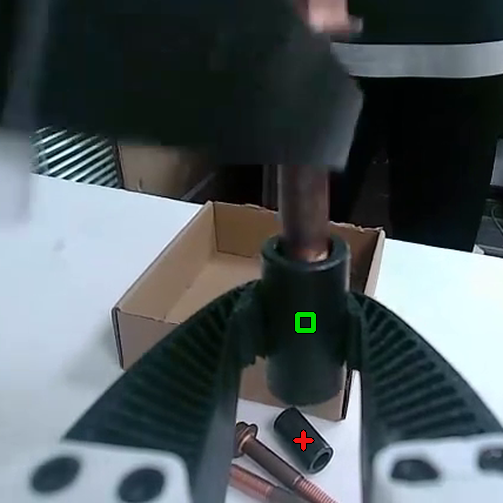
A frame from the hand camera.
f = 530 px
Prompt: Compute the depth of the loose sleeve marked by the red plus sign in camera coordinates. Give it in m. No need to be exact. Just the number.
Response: 0.29

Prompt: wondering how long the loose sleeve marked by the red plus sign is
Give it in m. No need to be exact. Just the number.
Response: 0.04

